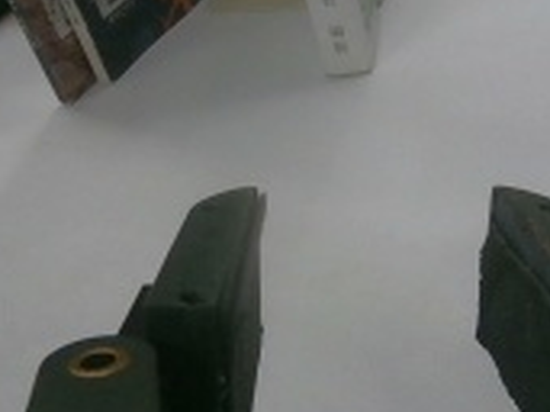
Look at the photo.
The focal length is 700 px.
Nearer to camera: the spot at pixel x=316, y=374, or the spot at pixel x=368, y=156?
The spot at pixel x=316, y=374 is closest.

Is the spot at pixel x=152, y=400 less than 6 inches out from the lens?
Yes

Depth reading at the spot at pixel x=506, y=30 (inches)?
Maybe 9.6 inches.

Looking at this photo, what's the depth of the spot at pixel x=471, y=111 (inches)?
About 8.6 inches.

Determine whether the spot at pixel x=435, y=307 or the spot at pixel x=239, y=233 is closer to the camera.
The spot at pixel x=239, y=233 sits closer.

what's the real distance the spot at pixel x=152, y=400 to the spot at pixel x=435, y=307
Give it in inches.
About 4.7 inches.

